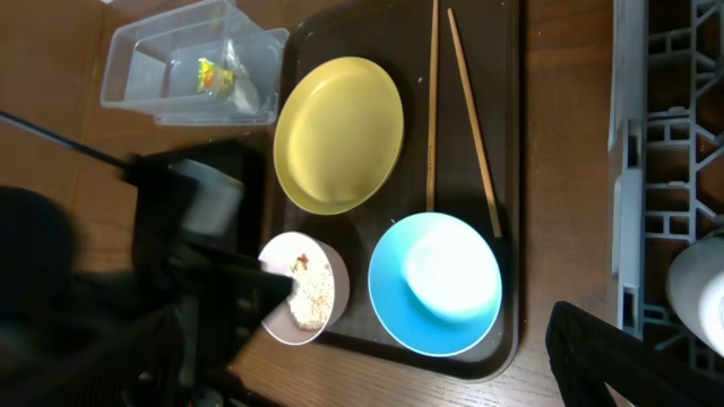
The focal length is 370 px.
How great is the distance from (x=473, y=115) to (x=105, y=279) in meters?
0.320

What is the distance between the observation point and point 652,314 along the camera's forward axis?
257 millimetres

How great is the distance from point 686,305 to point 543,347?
4.47 inches

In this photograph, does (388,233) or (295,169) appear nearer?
(388,233)

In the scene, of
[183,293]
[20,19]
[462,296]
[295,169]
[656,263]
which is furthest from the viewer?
[20,19]

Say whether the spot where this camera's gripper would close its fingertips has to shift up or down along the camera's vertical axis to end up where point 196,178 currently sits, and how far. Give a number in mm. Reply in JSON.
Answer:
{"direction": "up", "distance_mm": 49}

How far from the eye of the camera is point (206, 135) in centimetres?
59.4

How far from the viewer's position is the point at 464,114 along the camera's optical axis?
35.9cm

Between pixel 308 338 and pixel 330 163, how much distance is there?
0.663 ft

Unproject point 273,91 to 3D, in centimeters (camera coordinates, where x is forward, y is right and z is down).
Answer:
(50.9, -11.8, -15.4)

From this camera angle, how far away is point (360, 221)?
412mm

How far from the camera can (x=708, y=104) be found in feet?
0.833

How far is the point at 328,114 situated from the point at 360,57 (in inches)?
3.06

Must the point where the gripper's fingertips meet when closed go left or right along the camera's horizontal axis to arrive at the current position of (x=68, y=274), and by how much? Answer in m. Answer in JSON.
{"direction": "left", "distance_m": 0.116}

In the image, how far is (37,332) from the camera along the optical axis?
0.467 feet

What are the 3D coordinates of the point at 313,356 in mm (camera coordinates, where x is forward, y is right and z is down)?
(427, -52, 181)

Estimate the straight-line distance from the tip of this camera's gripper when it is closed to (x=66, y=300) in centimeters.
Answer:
12.5

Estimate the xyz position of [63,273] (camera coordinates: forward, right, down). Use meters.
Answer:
(0.145, -0.117, 0.028)

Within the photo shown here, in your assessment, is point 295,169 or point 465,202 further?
point 295,169

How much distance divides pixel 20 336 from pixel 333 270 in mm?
262

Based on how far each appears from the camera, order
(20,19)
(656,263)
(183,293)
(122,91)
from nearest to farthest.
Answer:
(183,293) < (656,263) < (122,91) < (20,19)

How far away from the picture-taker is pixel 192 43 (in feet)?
1.943

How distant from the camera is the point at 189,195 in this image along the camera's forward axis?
0.739 feet

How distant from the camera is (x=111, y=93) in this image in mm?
601

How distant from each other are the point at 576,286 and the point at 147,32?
0.686 metres

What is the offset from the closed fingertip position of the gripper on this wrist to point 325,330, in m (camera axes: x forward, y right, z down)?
(0.325, -0.038, 0.113)

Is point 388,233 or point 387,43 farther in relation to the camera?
point 387,43
